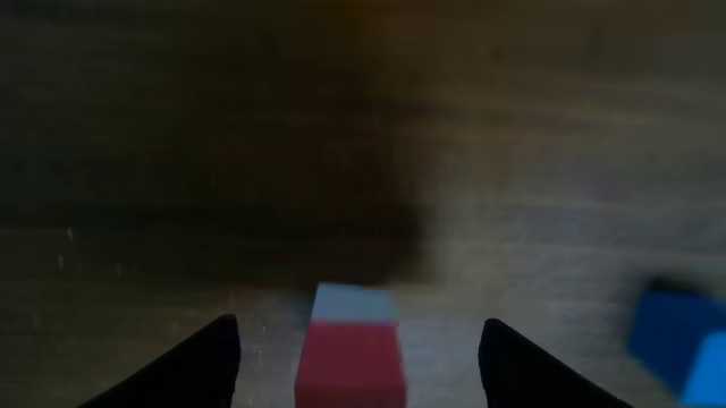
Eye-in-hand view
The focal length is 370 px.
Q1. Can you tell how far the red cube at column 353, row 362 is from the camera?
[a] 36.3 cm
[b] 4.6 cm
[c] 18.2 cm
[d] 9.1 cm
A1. [d]

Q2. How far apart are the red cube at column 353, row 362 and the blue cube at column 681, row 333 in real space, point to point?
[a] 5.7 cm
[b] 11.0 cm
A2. [b]

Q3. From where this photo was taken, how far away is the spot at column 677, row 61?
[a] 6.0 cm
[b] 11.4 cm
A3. [b]

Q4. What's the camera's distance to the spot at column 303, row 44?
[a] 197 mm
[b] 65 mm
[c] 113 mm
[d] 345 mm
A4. [c]

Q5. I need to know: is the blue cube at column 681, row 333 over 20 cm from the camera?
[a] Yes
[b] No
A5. [b]

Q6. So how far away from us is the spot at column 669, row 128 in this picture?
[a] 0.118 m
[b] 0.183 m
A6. [a]

